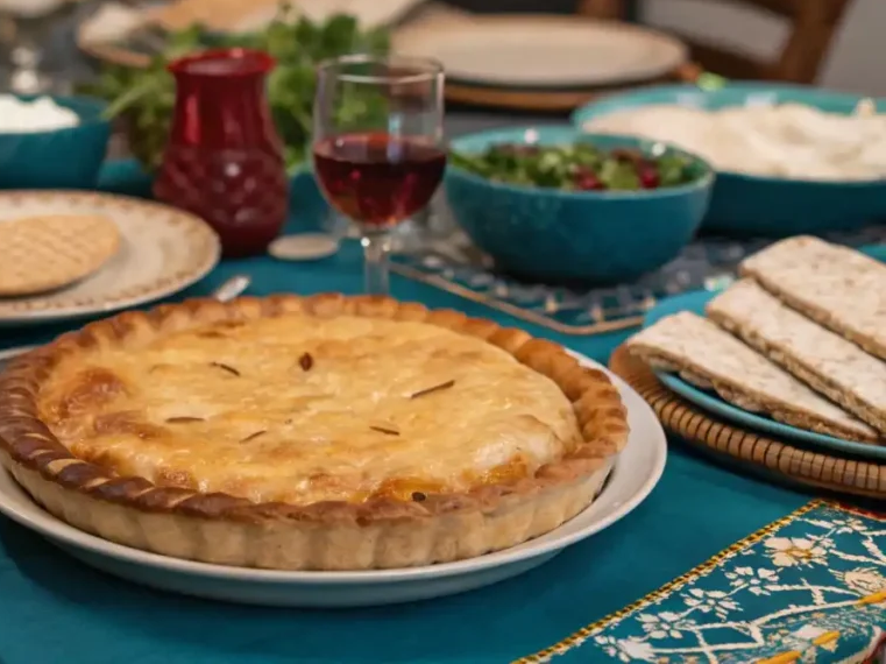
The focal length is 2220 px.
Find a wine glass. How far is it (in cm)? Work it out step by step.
Location: (378, 146)
Endpoints: (376, 294), (381, 57)
Span in the image = √((381 - 376)² + (294 - 57)²) = 237 px
Physical span ≈ 12.1 cm
Distance = focal length · physical span / span in the image = 2220 · 12.1 / 237 = 113.3 cm
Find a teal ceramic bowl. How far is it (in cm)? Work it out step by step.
Location: (573, 217)
Endpoints: (448, 200), (694, 231)
Span in the image = √((694 - 448)² + (231 - 200)²) = 248 px
Physical span ≈ 13.5 cm
Distance = focal length · physical span / span in the image = 2220 · 13.5 / 248 = 120.8 cm
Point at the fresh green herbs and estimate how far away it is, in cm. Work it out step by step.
Location: (283, 82)
Endpoints: (106, 111), (388, 49)
Span in the image = √((388 - 106)² + (111 - 49)²) = 289 px
Physical span ≈ 18.6 cm
Distance = focal length · physical span / span in the image = 2220 · 18.6 / 289 = 142.9 cm
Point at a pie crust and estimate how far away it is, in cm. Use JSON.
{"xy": [281, 495], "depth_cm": 88.9}
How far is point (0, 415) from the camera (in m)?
0.943
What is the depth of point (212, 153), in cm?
128.3
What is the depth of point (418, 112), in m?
1.137
